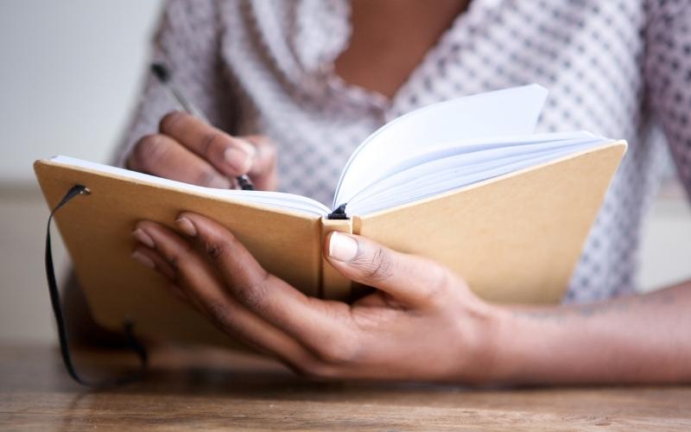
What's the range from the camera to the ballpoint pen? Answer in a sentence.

The camera depth at the ballpoint pen is 23.5 inches.

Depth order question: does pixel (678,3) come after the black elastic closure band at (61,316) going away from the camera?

Yes

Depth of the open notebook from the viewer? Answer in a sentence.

The distance between the camera and the open notebook comes out to 17.4 inches.

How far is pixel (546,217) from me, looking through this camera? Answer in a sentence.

The estimated depth of pixel (546,217) from the camera is 19.4 inches.

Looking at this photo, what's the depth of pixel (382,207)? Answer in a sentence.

Pixel (382,207) lies at roughly 17.4 inches from the camera.

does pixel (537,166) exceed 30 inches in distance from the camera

No

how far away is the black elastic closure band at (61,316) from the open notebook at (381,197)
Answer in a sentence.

The black elastic closure band at (61,316) lies at a distance from the open notebook at (381,197) of about 6.2 inches.

